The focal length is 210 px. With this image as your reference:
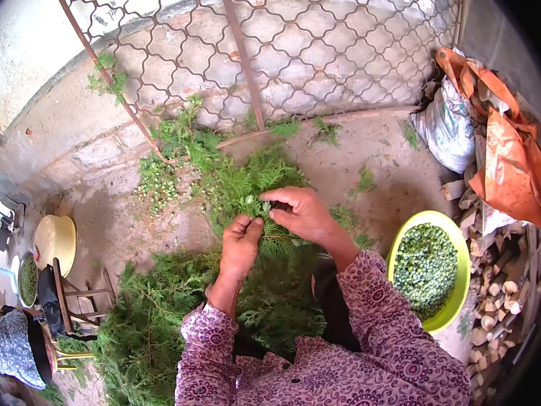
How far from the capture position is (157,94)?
785 mm

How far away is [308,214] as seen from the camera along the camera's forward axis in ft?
0.983

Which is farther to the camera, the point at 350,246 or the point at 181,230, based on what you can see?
the point at 181,230

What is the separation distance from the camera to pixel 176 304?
0.609 metres

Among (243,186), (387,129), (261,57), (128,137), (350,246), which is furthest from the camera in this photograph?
(387,129)

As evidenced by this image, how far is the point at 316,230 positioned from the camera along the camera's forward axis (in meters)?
0.297

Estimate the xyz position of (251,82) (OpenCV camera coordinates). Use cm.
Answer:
(-6.6, -49.5, 75.4)

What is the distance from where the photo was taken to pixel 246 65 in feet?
2.206

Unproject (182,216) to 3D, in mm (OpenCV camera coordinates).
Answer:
(-394, 60, 880)

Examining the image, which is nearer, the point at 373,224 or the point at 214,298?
the point at 214,298

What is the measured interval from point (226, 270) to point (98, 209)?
1.138m

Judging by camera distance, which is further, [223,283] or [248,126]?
[248,126]

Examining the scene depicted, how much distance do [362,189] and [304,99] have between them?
0.516 metres

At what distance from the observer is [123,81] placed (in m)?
0.564

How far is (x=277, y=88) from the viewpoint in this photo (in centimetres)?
86.7

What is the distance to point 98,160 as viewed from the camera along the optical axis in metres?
0.936

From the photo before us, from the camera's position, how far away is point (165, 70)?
0.687 meters

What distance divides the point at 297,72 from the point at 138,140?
0.897 metres

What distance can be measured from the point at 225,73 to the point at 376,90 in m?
0.826

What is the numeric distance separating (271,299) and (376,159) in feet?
2.666

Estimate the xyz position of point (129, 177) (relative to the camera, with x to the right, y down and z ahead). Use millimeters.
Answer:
(-816, -152, 1007)

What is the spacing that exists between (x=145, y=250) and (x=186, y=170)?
446 mm

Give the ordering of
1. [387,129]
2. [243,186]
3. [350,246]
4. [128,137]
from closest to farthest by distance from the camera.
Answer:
[350,246] < [243,186] < [128,137] < [387,129]
